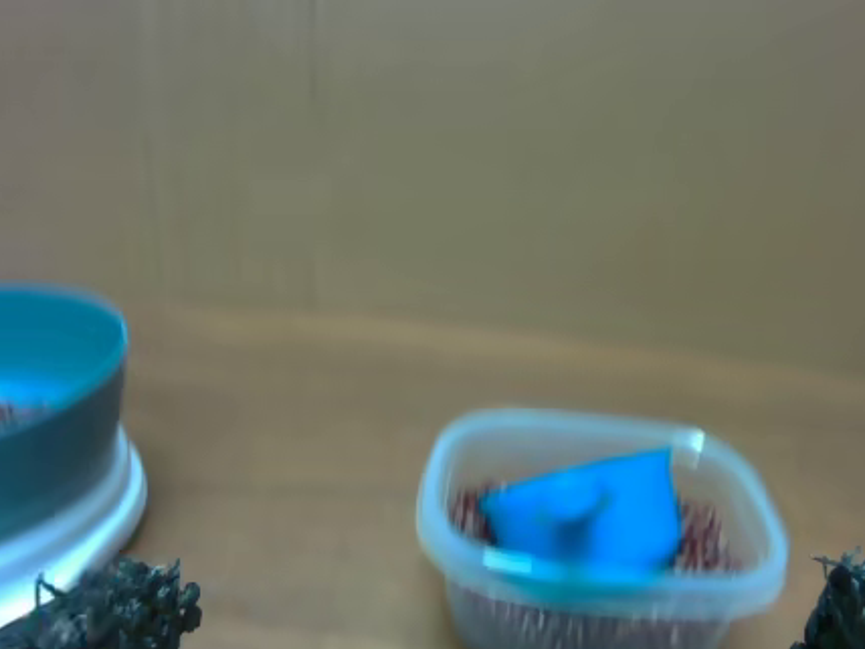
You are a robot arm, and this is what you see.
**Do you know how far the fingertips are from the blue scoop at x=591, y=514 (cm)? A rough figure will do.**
around 17 cm

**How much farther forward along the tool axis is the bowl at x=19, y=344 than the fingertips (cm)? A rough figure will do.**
around 26 cm

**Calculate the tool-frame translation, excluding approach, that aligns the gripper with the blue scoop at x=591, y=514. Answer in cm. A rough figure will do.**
right by 3 cm, then down by 9 cm

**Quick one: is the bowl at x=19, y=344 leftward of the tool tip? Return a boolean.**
true

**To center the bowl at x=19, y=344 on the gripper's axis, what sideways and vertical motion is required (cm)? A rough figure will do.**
left by 27 cm, then down by 7 cm

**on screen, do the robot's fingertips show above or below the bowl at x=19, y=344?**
below

